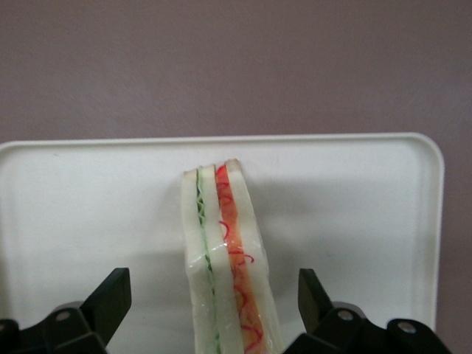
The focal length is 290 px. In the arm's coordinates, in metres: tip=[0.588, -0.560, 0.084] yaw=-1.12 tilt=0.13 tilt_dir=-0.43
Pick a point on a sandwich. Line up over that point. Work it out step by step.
Sandwich: pixel (225, 258)
Going straight down, the gripper lands at: (216, 266)
Error right in the image ≈ 0.005 m
Error up in the image ≈ 0.004 m
Image right, in the arm's axes = (cos(yaw), sin(yaw)) = (cos(-1.12), sin(-1.12)) = (0.436, -0.900)
Image up, in the arm's axes = (-sin(yaw), cos(yaw)) = (0.900, 0.436)
Move = error right * image right + error up * image up = 0.005 * (0.436, -0.900) + 0.004 * (0.900, 0.436) = (0.006, -0.003) m
New position = tip + move = (0.588, -0.560) + (0.006, -0.003) = (0.594, -0.563) m
Length of the move = sqrt(0.006^2 + (-0.003)^2) = 0.007 m
Lined up to begin with (within 0.02 m)? 0.007 < 0.02, so yes
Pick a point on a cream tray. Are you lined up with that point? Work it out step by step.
Cream tray: pixel (89, 192)
Going straight down, the gripper lands at: (216, 266)
Error right in the image ≈ -0.100 m
Error up in the image ≈ 0.039 m
Image right, in the arm's axes = (cos(yaw), sin(yaw)) = (cos(-1.12), sin(-1.12)) = (0.436, -0.900)
Image up, in the arm's axes = (-sin(yaw), cos(yaw)) = (0.900, 0.436)
Move = error right * image right + error up * image up = -0.100 * (0.436, -0.900) + 0.039 * (0.900, 0.436) = (-0.009, 0.107) m
New position = tip + move = (0.588, -0.560) + (-0.009, 0.107) = (0.579, -0.453) m
Length of the move = sqrt((-0.009)^2 + 0.107^2) = 0.107 m
Lined up (within 0.02 m)? 0.107 >= 0.02, so no
